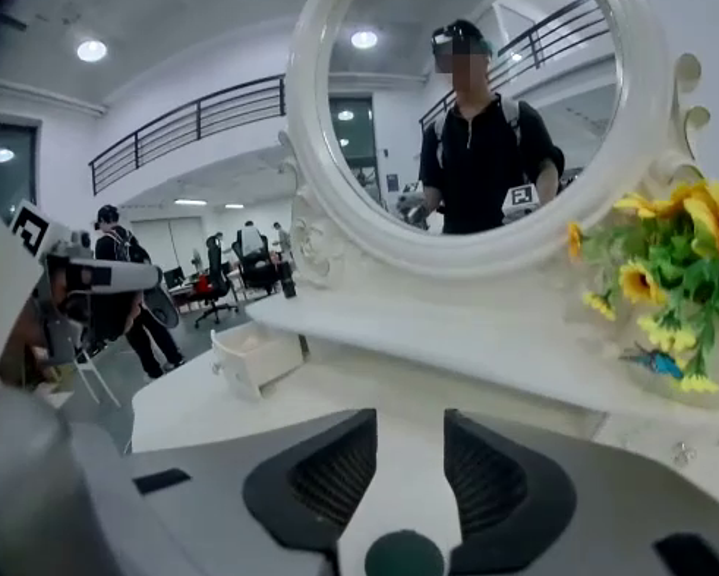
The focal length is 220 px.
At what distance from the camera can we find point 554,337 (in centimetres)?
17.1

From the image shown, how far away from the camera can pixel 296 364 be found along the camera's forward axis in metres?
0.369

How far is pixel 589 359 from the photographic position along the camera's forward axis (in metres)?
0.127

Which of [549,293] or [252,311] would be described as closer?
[549,293]

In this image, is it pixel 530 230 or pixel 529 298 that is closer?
pixel 530 230

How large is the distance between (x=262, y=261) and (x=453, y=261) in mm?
3238

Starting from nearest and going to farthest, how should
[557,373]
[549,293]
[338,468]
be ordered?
[338,468], [557,373], [549,293]

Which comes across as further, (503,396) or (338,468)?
(503,396)

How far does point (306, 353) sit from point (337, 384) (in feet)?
0.321

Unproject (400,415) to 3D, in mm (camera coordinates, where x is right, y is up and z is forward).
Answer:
(44, -152, 237)

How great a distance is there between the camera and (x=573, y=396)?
106 mm

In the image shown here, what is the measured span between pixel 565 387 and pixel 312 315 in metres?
0.326

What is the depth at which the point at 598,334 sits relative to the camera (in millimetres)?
148

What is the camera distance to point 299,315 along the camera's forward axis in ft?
1.168

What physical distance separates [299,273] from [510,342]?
41.5 cm

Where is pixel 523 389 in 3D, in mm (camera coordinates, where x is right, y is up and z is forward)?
(128, -81, 136)

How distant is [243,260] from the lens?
10.020 feet

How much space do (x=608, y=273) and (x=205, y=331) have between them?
3.559 m

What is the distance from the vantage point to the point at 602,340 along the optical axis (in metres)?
0.138

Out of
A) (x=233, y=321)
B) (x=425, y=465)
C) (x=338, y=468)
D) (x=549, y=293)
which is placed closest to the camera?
(x=338, y=468)

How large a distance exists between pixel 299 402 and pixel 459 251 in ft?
0.958

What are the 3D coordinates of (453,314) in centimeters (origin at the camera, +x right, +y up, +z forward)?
(12.1, -3.4, 26.9)

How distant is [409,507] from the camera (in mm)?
134
